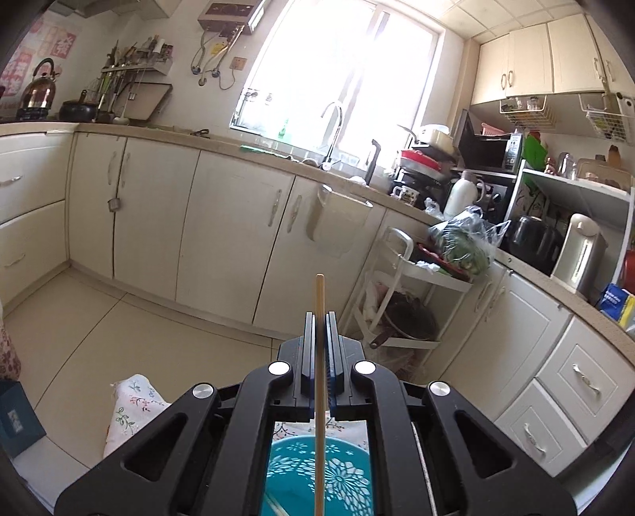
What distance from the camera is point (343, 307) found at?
1.049 m

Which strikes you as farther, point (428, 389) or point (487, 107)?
point (487, 107)

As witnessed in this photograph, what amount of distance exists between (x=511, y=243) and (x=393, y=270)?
1.946 ft

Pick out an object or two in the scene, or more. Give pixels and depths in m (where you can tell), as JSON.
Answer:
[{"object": "white trolley", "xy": [423, 272], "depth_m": 0.716}, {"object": "wooden chopstick", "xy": [320, 393]}, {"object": "teal cut-out basket", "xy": [347, 478]}]

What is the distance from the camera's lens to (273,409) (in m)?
0.066

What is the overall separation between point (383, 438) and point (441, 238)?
2.805 ft

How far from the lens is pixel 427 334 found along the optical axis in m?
0.881

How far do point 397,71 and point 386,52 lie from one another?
0.159 metres

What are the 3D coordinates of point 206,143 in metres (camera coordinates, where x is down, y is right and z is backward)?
(-0.411, -0.392, -0.745)

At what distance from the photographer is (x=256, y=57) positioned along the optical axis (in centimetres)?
103.8

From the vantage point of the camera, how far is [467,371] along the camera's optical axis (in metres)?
0.701

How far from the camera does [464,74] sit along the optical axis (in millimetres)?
1081

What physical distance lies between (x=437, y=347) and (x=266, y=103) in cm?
155.2

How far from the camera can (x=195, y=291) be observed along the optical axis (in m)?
0.951

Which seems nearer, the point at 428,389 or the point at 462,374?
the point at 428,389

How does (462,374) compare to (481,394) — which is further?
(462,374)

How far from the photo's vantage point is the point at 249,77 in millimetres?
1101

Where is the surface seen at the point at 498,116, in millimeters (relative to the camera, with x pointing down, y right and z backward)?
(-875, 1128, -1003)
